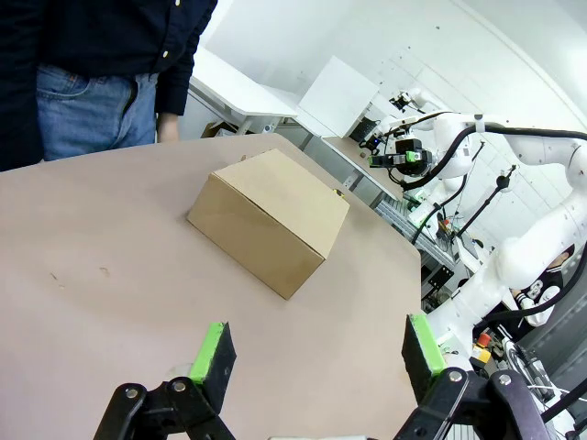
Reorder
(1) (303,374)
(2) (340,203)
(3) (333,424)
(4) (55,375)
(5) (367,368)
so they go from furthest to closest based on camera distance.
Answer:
(2) (340,203) > (5) (367,368) > (1) (303,374) > (3) (333,424) > (4) (55,375)

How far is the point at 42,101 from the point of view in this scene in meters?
0.383

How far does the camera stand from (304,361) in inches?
14.67

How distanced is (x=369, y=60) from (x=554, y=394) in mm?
3182

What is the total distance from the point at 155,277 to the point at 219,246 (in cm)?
11.9

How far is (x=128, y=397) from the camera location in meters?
0.087

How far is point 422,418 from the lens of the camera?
0.236 feet

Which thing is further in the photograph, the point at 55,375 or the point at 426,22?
the point at 426,22

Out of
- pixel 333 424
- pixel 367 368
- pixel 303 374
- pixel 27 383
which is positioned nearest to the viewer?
pixel 27 383

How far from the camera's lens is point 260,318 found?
0.387m

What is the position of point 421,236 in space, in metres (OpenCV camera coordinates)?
(0.737, 0.070, 1.837)

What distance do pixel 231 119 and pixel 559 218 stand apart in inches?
47.90

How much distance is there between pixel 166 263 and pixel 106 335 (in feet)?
0.414

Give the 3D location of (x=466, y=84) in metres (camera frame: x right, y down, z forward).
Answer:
(1.680, -1.372, 2.749)

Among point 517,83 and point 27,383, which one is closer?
point 27,383

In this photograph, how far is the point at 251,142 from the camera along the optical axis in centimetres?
81.5

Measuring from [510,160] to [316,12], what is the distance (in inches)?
92.63

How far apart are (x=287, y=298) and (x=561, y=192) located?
3653 mm

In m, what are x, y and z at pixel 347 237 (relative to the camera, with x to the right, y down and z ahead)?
(0.115, 0.028, 0.719)

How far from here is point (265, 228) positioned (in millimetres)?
409

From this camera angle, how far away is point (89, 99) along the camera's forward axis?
0.445 metres

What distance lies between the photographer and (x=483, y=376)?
839 mm

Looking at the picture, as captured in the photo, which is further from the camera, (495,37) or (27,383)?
(495,37)
